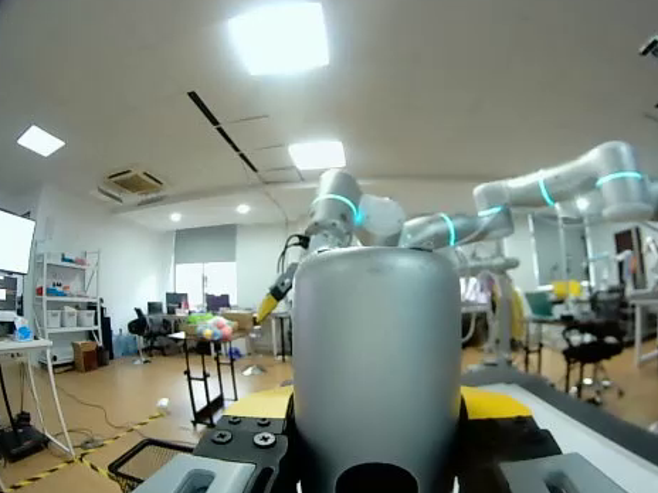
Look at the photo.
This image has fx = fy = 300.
Input: From the camera, how far is the probe at (376,352)? (in meters) Reply in plain English.
Output: Judging by eye, the probe at (376,352) is 0.070m from the camera.
Input: What's the camera depth reading for the spot at (280,97)? (in meters) Reply in plain English.
Output: The camera sees the spot at (280,97) at a depth of 2.326m.
Input: Distance between the probe at (376,352) and the spot at (611,429) please
(in meters) Reply in plain English.
Output: From the probe at (376,352) to the spot at (611,429) it is 0.487m.
